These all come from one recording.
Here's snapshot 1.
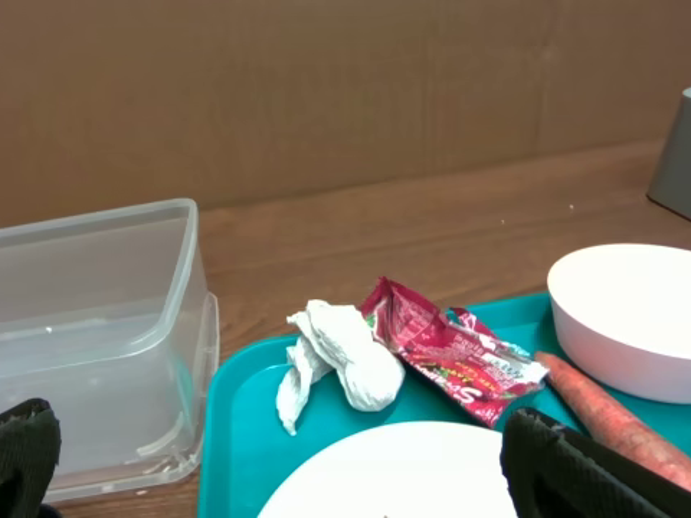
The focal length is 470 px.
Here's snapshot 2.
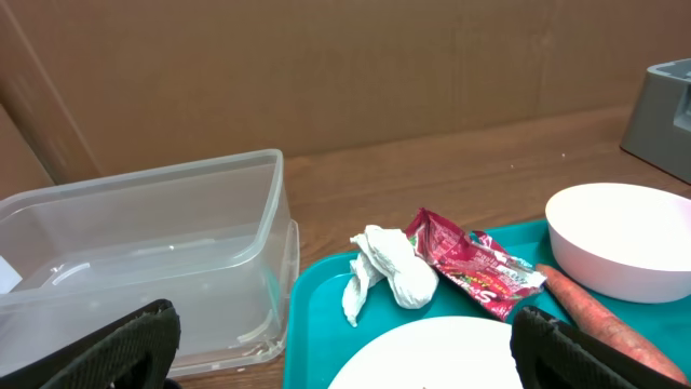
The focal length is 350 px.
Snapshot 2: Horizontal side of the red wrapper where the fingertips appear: left
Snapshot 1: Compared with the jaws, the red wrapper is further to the right in the image.
